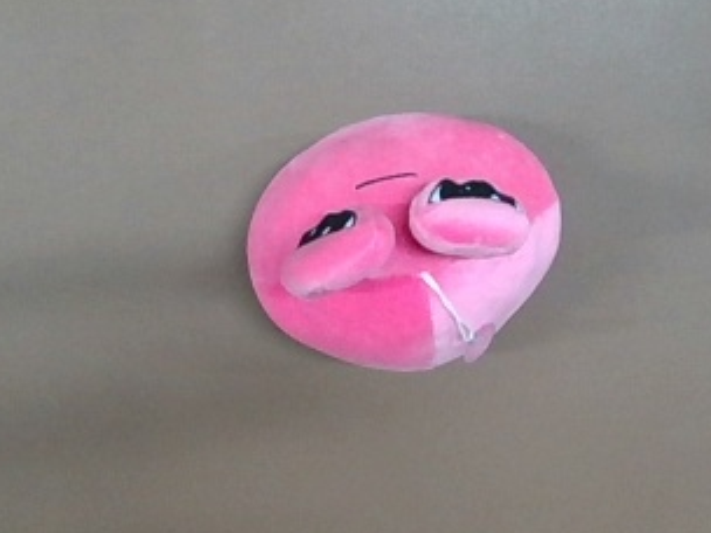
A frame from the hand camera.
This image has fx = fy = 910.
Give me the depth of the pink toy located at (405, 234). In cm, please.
47.0
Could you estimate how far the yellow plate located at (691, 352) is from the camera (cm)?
Not in the image
